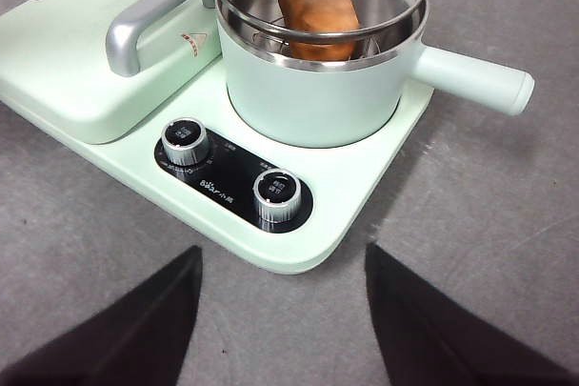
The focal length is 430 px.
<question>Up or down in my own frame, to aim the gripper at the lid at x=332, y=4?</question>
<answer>up</answer>
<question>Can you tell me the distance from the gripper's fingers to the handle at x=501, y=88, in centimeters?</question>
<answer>24.4 cm</answer>
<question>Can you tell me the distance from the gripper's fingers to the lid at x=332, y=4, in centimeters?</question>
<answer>24.7 cm</answer>
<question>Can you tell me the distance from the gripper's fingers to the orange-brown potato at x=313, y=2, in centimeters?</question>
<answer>24.7 cm</answer>
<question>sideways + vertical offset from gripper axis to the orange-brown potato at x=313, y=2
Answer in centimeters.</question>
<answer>right by 2.3 cm, then up by 6.3 cm</answer>
